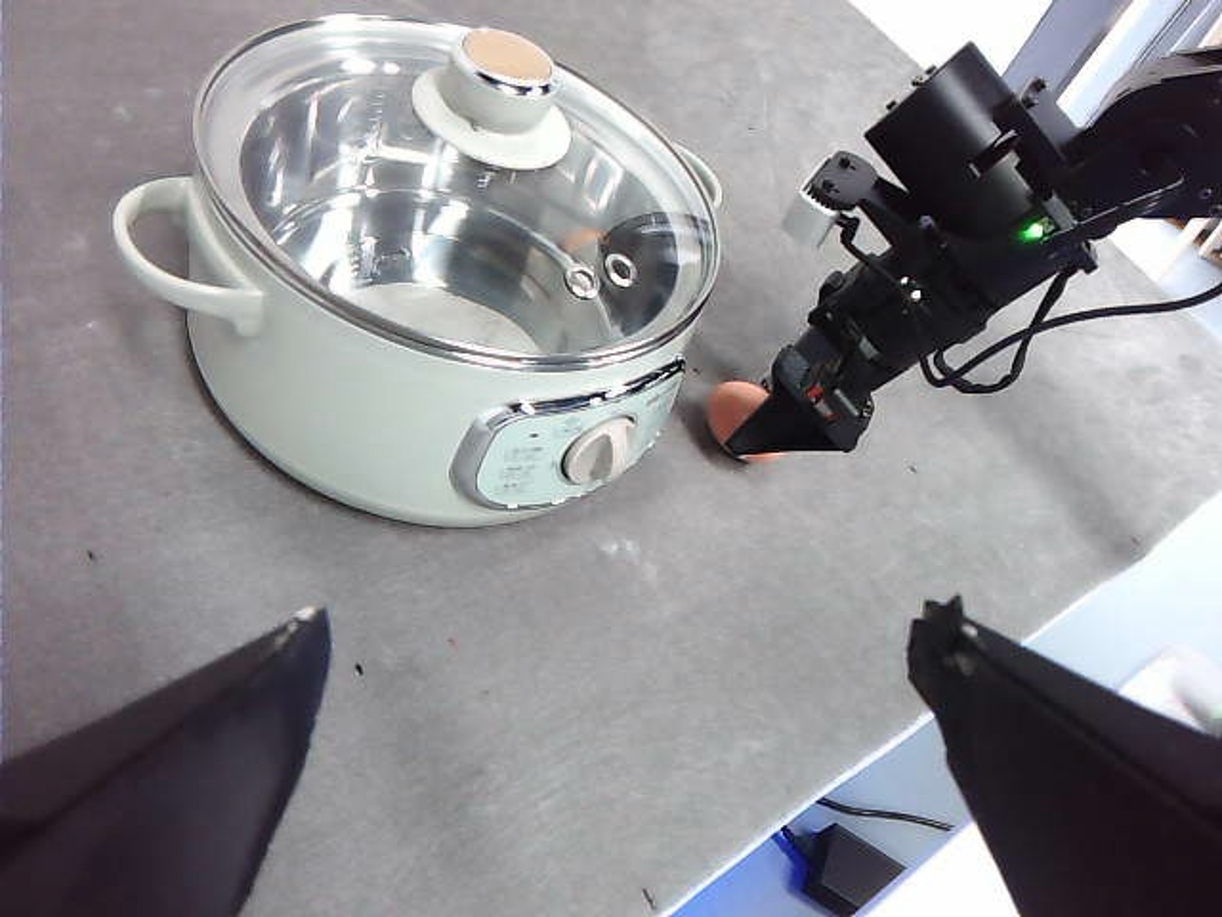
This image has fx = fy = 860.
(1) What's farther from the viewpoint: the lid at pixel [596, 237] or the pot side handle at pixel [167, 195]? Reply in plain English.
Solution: The lid sits farther back.
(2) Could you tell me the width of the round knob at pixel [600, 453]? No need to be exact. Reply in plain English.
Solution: I'd say 3cm.
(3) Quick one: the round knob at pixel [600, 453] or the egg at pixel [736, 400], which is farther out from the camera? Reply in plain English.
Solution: That's the egg.
